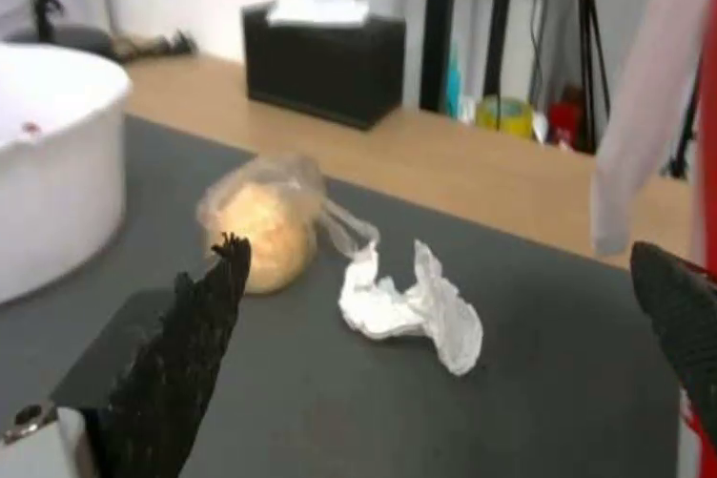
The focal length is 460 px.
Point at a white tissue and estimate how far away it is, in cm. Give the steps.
Pixel: (432, 310)
Opposite edges: (346, 269), (480, 326)
Apparent size = √((480 − 346)² + (326 − 269)²) = 146 px
Physical size ≈ 10.9 cm
Distance = focal length × physical size ÷ apparent size = 460 × 10.9 ÷ 146 = 34.3 cm
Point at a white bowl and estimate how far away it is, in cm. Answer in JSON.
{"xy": [34, 110], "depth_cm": 45.7}
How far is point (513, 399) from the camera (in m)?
0.316
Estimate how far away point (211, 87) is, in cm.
72.6
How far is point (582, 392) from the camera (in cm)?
32.6
